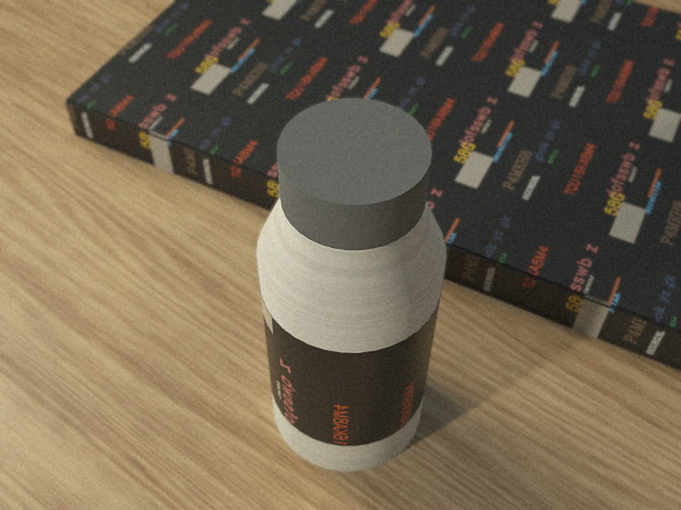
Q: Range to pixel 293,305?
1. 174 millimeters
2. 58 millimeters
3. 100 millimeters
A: 1. 174 millimeters
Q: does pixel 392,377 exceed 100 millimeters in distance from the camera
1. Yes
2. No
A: 1. Yes
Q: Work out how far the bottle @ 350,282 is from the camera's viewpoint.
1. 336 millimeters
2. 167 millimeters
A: 2. 167 millimeters
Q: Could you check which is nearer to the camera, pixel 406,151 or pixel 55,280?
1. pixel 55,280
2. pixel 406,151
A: 2. pixel 406,151
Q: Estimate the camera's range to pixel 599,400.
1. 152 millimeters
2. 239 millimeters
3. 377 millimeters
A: 2. 239 millimeters
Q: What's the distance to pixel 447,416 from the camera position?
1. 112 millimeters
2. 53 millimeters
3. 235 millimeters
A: 3. 235 millimeters
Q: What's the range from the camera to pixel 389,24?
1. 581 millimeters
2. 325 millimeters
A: 2. 325 millimeters
